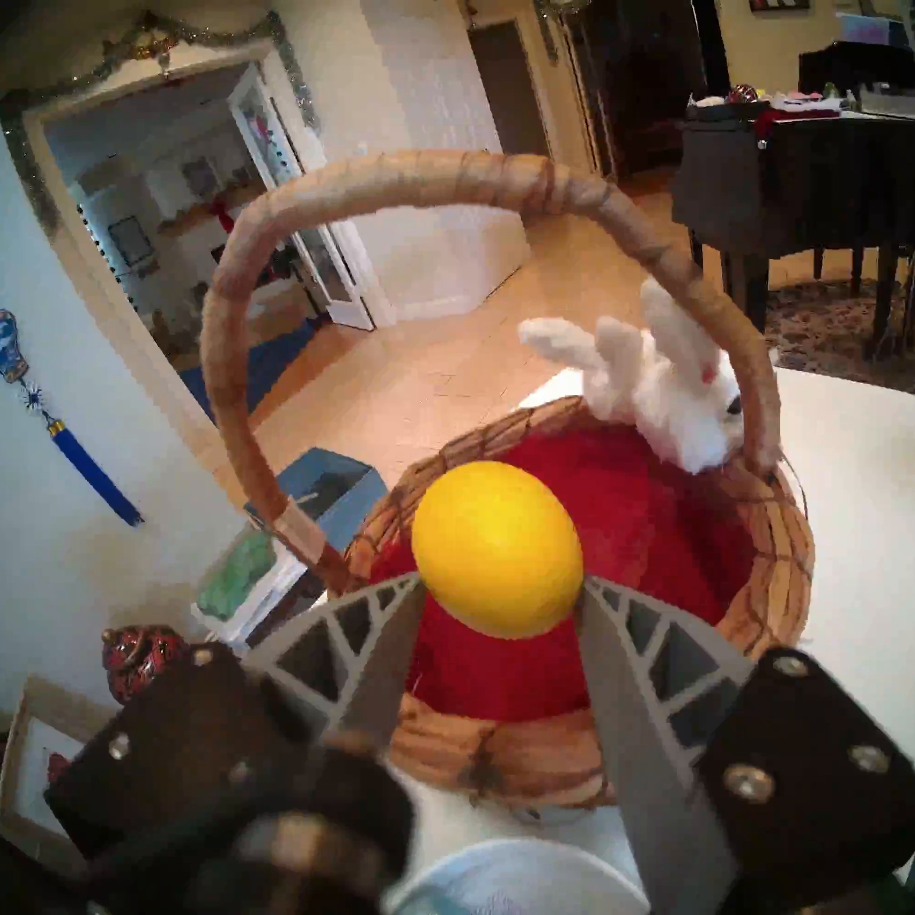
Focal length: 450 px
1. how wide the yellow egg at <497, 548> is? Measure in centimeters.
4.0cm
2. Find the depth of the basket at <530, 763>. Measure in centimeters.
13.8cm
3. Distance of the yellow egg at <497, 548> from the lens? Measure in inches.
4.1in
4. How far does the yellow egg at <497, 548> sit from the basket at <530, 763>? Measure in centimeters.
8.7cm
